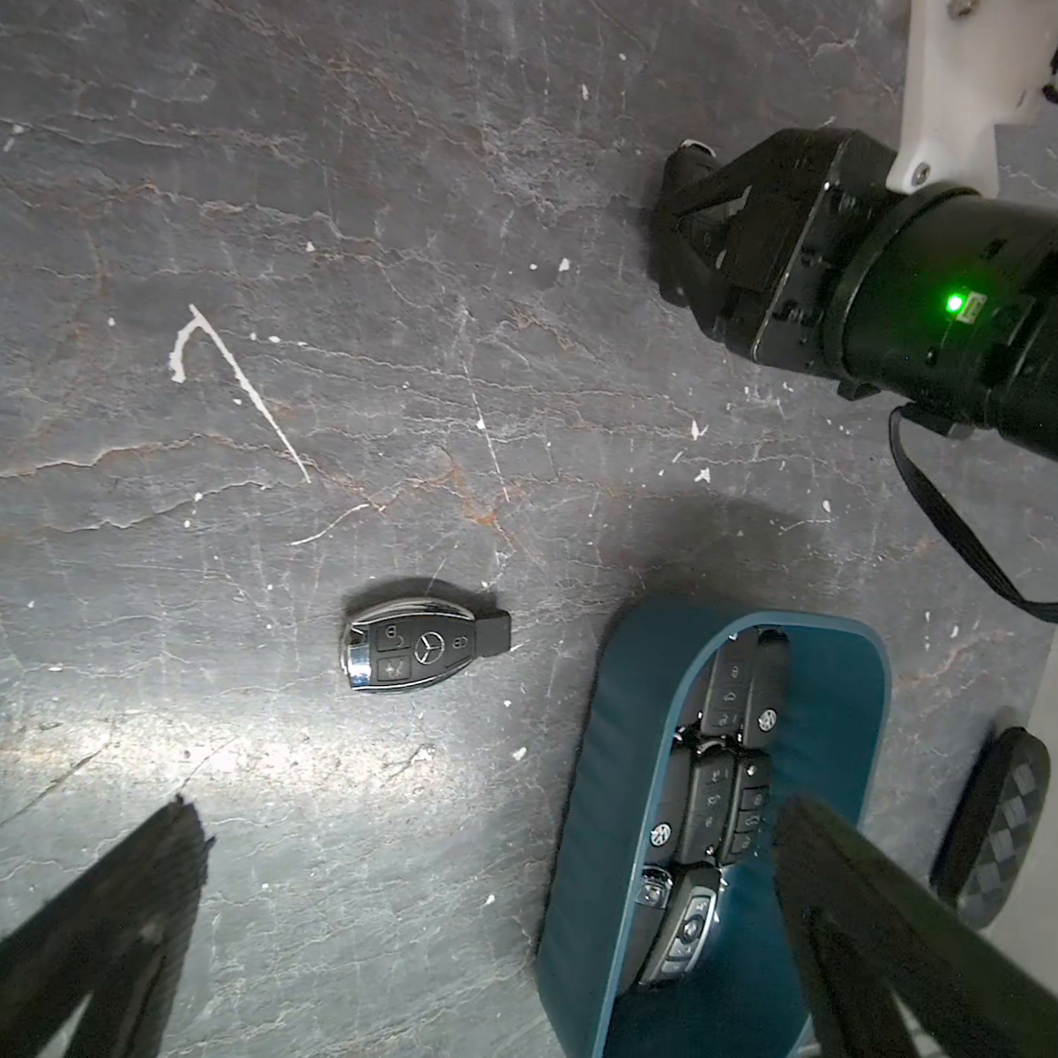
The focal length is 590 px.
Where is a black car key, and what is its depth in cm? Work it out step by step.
Pixel: (751, 784)
Endpoints: (736, 862), (758, 752)
Size in pixels = sqrt((758 - 736)^2 + (862 - 752)^2) = 112 px
True size ≈ 6.5 cm
Depth = focal length * true size / size in pixels = 590 * 6.5 / 112 = 34.2 cm
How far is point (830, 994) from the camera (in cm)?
8.2
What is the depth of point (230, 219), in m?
0.21
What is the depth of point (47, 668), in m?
0.20
